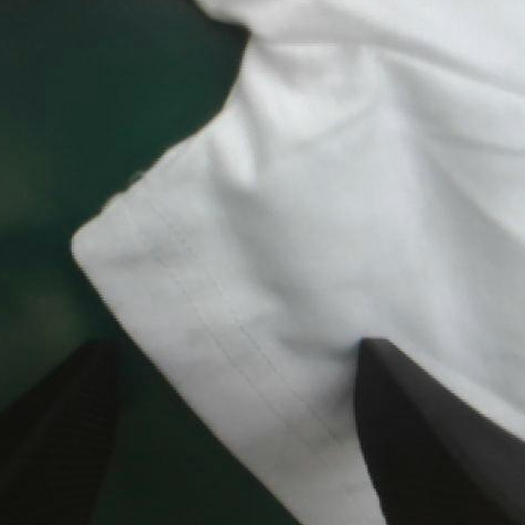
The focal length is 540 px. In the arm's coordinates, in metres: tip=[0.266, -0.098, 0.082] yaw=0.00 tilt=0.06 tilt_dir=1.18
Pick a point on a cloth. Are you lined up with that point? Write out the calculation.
Cloth: at (387, 180)
Spot straight below the gripper: (242, 376)
Offset right in the picture ~ 0.031 m
Offset up in the picture ~ 0.042 m
Picture right, in the arm's axes = (cos(yaw), sin(yaw)) = (cos(0.00), sin(0.00)) = (1.000, 0.000)
Picture up, in the arm's axes = (-sin(yaw), cos(yaw)) = (0.000, 1.000)
Move = offset right * picture right + offset up * picture up = 0.031 * (1.000, 0.000) + 0.042 * (0.000, 1.000) = (0.031, 0.042) m
Goal = tip + move = (0.266, -0.098) + (0.031, 0.042) = (0.297, -0.056) m
Distance to move = sqrt(0.031**2 + 0.042**2) = 0.052 m
Lined up (within 0.02 m)? 0.052 >= 0.02, so no
